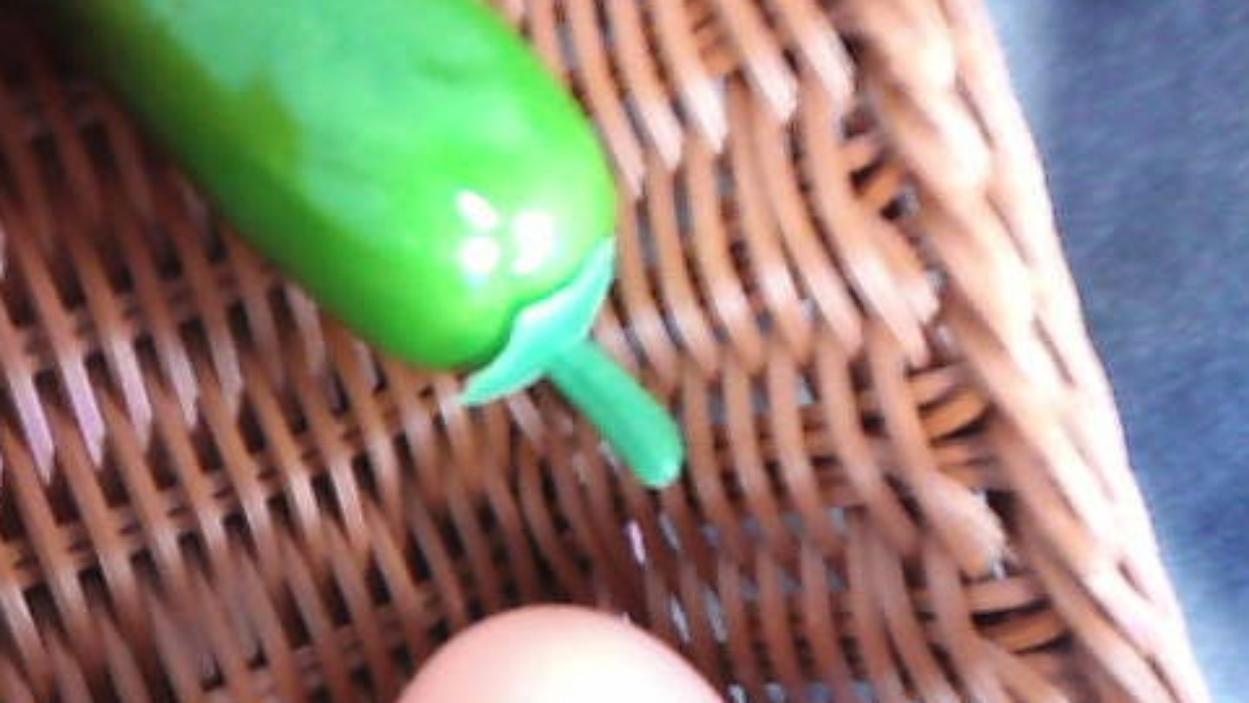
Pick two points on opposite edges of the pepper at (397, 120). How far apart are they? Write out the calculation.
Actual size ≈ 3.1 cm
Edges: (265, 253), (500, 18)
Apparent size = sqrt((500 - 265)^2 + (253 - 18)^2) = 332 px
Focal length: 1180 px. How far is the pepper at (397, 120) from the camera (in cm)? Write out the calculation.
Depth = focal length * actual size / apparent size = 1180 * 3.1 / 332 = 11.0 cm
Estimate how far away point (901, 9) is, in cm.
10.1
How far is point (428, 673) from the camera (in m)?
0.114
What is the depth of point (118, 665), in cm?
12.7
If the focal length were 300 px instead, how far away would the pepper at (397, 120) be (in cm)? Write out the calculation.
Depth = focal length * actual size / apparent size = 300 * 3.1 / 332 = 2.8 cm
